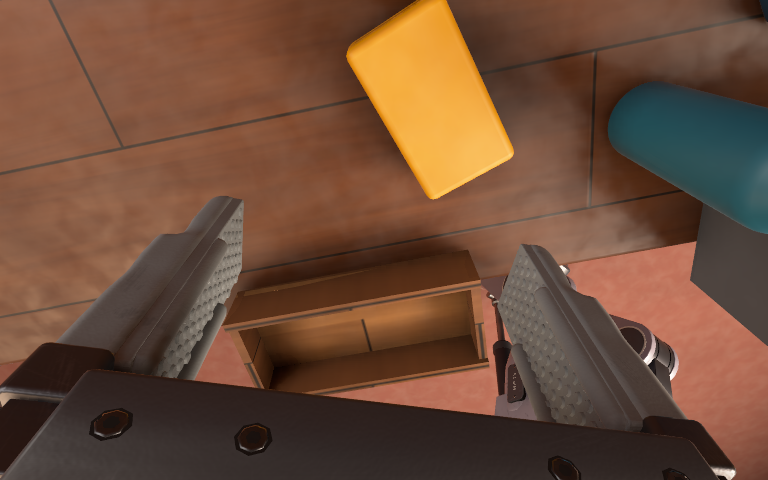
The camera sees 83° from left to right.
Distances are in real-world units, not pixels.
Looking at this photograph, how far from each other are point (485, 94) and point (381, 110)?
2.73 inches

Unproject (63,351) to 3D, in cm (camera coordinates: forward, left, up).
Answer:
(7.4, 5.4, -1.9)

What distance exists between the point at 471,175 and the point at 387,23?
0.115 m

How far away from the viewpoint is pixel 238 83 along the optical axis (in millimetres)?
323

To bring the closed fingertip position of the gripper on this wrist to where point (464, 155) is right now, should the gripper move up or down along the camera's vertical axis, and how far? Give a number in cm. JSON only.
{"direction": "up", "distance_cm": 6.5}

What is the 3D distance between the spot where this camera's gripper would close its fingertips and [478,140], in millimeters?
177

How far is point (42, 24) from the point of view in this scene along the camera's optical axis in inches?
11.85

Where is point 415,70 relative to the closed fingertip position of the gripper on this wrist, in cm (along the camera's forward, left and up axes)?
(12.3, -2.2, 11.4)

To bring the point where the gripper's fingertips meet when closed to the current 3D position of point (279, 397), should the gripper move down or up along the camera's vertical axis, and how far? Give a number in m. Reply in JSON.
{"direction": "down", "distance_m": 0.017}

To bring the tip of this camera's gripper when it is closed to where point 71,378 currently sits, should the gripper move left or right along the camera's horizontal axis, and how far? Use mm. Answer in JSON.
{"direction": "left", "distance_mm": 48}

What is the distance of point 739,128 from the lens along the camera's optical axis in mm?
233

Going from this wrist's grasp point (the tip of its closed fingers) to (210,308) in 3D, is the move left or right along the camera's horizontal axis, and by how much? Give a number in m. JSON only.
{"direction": "left", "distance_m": 0.046}

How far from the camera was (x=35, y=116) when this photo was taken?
1.082 ft

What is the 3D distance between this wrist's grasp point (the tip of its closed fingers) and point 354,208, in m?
0.225

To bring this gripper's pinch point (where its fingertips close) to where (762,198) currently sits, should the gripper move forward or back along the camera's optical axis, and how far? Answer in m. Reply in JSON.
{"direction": "forward", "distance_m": 0.062}

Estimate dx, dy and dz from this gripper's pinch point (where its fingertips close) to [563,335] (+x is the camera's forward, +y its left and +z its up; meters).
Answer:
(-0.043, -0.047, -0.019)

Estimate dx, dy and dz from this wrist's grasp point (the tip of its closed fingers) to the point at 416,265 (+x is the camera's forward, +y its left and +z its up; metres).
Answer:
(0.238, -0.031, -0.017)

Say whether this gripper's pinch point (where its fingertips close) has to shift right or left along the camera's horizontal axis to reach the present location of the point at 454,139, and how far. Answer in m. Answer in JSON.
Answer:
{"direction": "right", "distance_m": 0.050}

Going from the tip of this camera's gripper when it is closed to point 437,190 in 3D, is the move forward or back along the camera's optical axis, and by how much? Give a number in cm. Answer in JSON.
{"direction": "forward", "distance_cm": 16.2}

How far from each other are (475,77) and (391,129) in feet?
0.208
